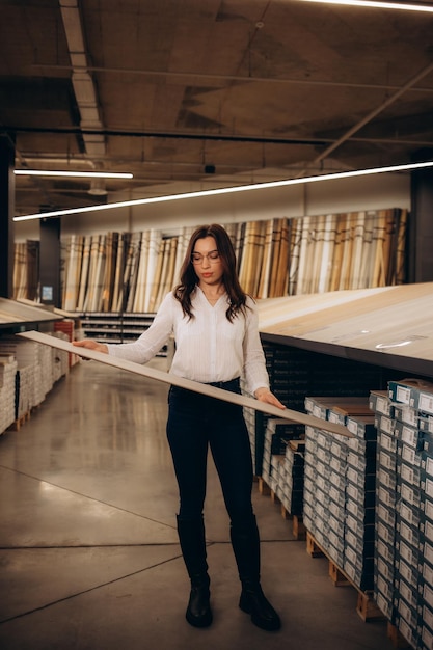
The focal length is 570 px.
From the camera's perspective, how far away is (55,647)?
6.64ft

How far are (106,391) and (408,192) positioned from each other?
6.99 meters

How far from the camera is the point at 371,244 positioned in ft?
35.1

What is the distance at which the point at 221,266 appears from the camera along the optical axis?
2.19 metres

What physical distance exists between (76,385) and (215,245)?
695cm

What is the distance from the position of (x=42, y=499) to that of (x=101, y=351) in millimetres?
1950

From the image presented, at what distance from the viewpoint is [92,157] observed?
9.84m

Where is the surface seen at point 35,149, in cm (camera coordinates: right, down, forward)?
(-324, -316, 1023)

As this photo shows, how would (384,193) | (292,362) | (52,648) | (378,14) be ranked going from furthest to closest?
(384,193), (378,14), (292,362), (52,648)

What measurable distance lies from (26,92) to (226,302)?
690 cm

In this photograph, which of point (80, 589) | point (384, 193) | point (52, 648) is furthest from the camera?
point (384, 193)

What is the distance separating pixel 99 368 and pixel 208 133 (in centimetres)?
491

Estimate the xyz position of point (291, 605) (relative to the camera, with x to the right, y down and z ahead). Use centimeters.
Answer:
(31, 115, 234)

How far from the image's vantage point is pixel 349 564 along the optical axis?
233cm

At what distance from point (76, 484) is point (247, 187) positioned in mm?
5249

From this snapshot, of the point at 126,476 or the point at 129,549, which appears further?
the point at 126,476

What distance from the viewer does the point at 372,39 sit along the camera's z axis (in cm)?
606

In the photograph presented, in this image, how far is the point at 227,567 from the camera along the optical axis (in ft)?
8.82

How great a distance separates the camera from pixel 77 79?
6473 millimetres

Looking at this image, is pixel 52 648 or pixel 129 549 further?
pixel 129 549

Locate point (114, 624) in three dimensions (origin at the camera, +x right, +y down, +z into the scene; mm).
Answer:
(-388, 1141, 2174)

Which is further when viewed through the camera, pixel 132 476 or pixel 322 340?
pixel 132 476

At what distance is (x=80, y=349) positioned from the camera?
2.02 m
